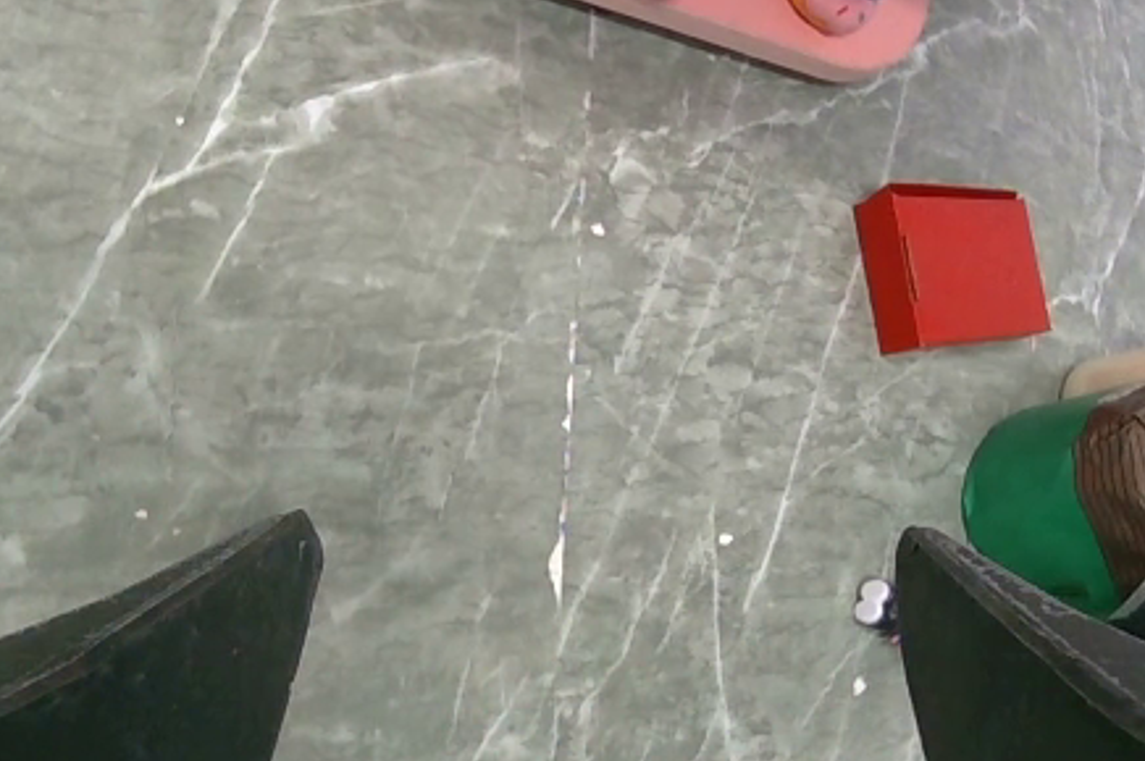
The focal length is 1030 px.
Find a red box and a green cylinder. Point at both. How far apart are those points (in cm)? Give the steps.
Red box: pixel (946, 250), depth ≈ 53.9 cm
Green cylinder: pixel (1022, 513), depth ≈ 52.3 cm
Gap in the image plane ≈ 14.1 cm
Depth gap = 53.9 − 52.3 = 1.6 cm
Distance = √(gap in the image plane² + depth gap²) = √(14.1² + 1.6²) = 14.2 cm
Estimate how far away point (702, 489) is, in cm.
44.2
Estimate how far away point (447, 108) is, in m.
0.391
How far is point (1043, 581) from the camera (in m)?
0.524
